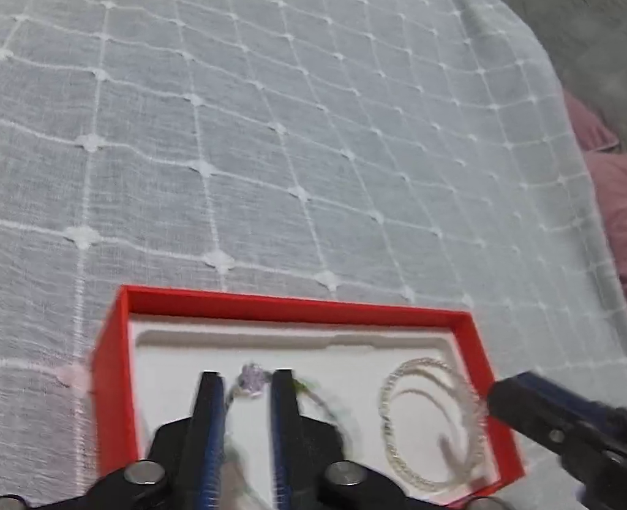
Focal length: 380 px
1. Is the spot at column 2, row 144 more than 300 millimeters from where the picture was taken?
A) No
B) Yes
A)
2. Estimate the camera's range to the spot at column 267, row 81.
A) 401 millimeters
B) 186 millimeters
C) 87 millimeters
A)
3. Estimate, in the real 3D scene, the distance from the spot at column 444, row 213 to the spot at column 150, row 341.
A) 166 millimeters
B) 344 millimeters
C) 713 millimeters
B)
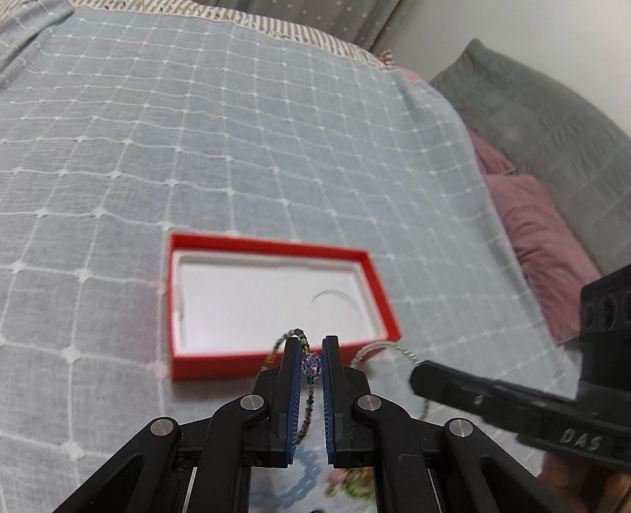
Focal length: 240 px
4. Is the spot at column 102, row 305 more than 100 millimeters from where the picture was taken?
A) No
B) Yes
B)
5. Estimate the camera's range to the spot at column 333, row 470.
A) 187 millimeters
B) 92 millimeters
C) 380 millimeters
A)
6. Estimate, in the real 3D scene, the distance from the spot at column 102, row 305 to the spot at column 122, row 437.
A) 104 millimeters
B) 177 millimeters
A)
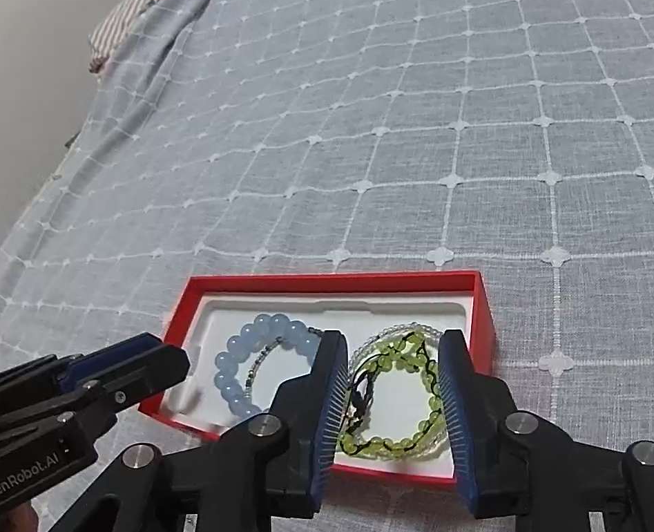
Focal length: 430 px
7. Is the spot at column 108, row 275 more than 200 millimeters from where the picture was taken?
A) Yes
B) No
A)
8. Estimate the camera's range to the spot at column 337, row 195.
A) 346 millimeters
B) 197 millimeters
A)
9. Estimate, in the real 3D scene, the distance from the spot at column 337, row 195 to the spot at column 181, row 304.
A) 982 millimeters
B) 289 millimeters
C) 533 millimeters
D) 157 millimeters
D)
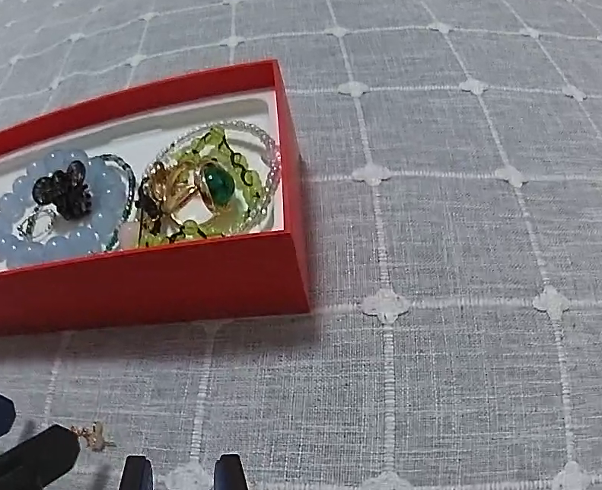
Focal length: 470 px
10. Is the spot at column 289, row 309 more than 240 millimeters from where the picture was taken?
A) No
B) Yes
A)
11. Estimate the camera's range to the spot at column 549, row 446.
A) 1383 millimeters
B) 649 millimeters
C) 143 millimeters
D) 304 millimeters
C)
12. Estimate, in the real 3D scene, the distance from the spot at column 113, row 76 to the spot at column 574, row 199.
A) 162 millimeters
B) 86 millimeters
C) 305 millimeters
C)
